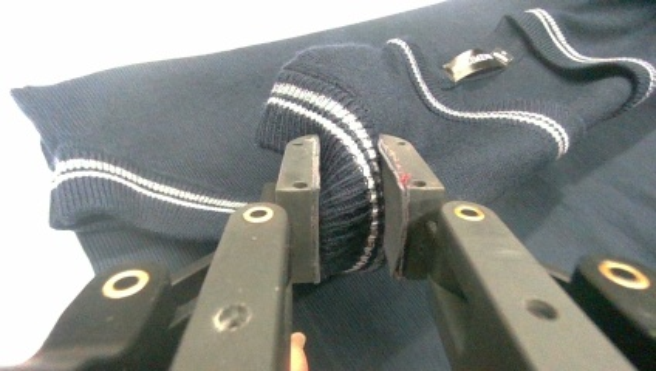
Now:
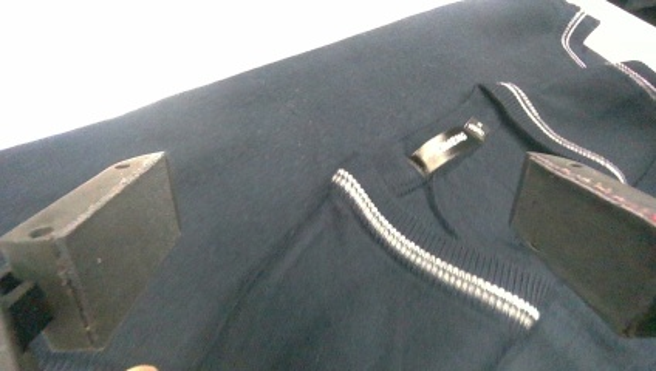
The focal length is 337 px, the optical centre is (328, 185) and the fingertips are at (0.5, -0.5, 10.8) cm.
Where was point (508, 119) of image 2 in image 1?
[531, 47]
